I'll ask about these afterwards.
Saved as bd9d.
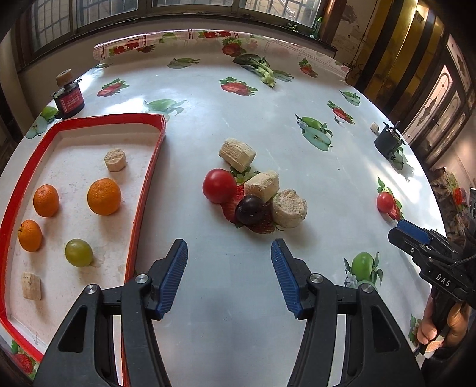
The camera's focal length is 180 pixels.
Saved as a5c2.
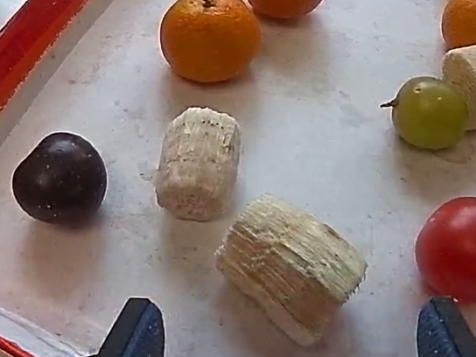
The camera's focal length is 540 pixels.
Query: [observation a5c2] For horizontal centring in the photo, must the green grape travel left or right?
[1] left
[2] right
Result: [1]
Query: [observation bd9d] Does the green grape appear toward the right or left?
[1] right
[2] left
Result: [2]
